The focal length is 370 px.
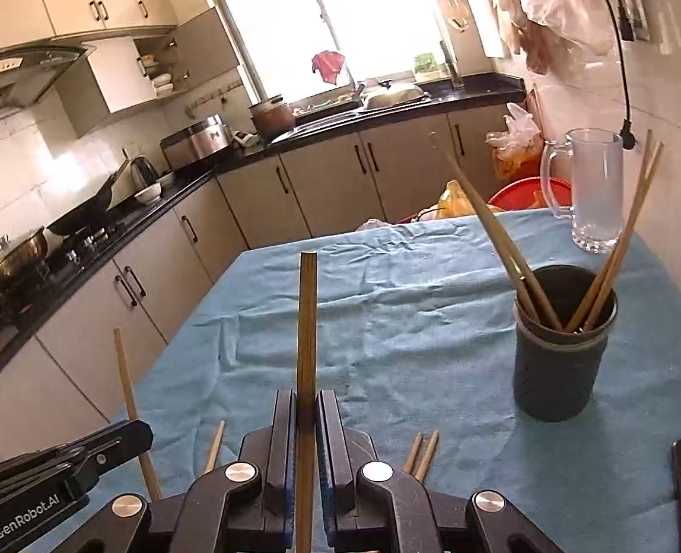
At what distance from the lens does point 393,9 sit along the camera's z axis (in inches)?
60.97

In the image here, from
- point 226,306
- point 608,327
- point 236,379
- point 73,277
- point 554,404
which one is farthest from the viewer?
point 73,277

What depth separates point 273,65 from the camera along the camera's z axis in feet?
6.147

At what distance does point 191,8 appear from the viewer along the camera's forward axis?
1.604 m

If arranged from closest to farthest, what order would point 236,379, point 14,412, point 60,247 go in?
point 236,379 → point 14,412 → point 60,247

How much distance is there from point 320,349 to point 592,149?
41.1 centimetres

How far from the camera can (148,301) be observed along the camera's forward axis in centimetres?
116.7

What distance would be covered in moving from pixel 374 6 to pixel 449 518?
84.18 inches

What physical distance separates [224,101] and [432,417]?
216.2cm

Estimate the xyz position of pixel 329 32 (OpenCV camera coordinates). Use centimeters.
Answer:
(-2.0, -135.8, 169.8)

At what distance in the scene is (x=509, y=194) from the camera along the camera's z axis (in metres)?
0.903

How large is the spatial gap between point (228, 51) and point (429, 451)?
7.242 feet

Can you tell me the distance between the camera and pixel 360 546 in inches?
2.32

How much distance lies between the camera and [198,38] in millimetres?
1715

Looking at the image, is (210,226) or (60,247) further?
(210,226)

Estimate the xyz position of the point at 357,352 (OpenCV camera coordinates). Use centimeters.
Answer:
(1.9, 8.0, 38.3)

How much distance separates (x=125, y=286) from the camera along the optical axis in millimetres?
1073

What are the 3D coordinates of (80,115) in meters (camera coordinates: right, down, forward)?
(-1.235, -0.833, 1.320)

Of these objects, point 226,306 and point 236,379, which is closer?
point 236,379

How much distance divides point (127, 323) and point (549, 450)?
3.969 ft

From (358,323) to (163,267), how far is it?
1085 mm

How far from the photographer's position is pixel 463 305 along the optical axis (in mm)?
396

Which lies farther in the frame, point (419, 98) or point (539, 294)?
point (419, 98)
